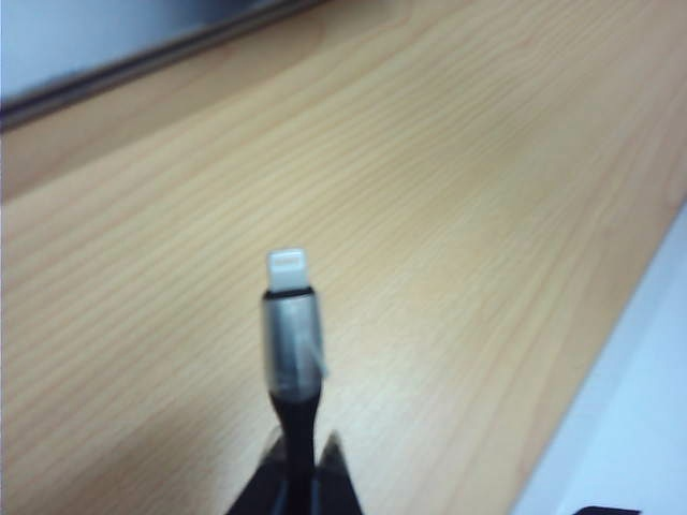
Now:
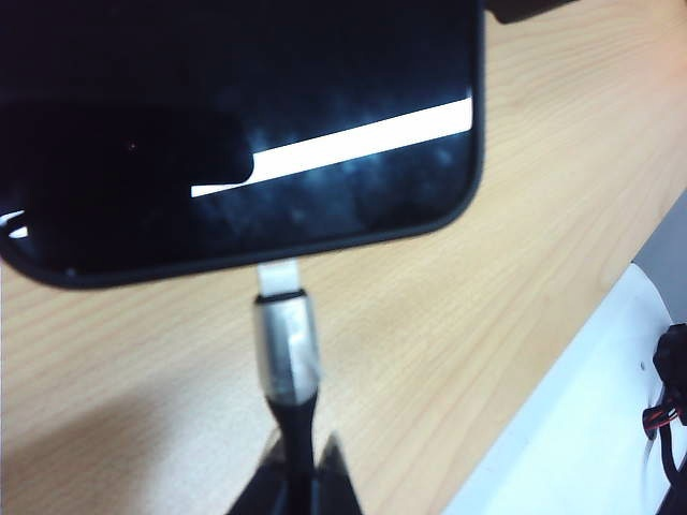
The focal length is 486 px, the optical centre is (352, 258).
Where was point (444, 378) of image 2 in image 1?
[508, 332]
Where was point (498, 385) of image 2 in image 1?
[571, 329]
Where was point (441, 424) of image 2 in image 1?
[515, 378]
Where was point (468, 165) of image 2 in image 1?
moved
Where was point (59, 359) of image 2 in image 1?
[128, 382]
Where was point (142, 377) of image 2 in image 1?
[204, 384]
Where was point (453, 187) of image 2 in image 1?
moved
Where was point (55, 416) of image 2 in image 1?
[134, 432]
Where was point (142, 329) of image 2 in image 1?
[195, 342]
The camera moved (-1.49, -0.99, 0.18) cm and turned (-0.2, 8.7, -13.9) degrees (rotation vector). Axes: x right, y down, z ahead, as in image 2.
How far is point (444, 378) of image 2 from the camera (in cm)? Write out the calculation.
Match in image 1: (508, 332)
Lens distortion: small
With the camera's turn undone = (508, 332) rotated by (0.2, -8.7, 13.9) degrees = (409, 353)
Parallax in x = 409 − 444 = -35 px
Pixels from centre = 409 − 352 = 57 px
Depth = (focal length × move right − pixels from centre × move ahead) ÷ parallax = (486 × (-1.49) − 57 × 0.18) ÷ (-35) = (-724.14 − 10.26) ÷ (-35) = -734.4 ÷ (-35) = 21.0 cm
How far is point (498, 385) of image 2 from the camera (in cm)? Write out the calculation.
Match in image 1: (571, 329)
Lens distortion: small
With the camera's turn undone = (571, 329) rotated by (0.2, -8.7, 13.9) degrees = (466, 363)
Parallax in x = 466 − 498 = -32 px
Pixels from centre = 466 − 352 = 114 px
Depth = (focal length × move right − pixels from centre × move ahead) ÷ parallax = (486 × (-1.49) − 114 × 0.18) ÷ (-32) = (-724.14 − 20.52) ÷ (-32) = -744.66 ÷ (-32) = 23.3 cm
